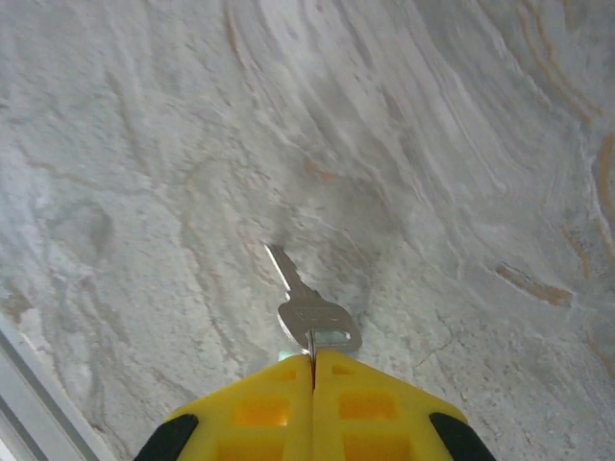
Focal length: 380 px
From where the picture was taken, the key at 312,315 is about 12 cm away.
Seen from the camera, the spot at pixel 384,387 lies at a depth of 7 cm.
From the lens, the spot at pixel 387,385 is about 7 cm away.
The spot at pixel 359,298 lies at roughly 14 cm from the camera.
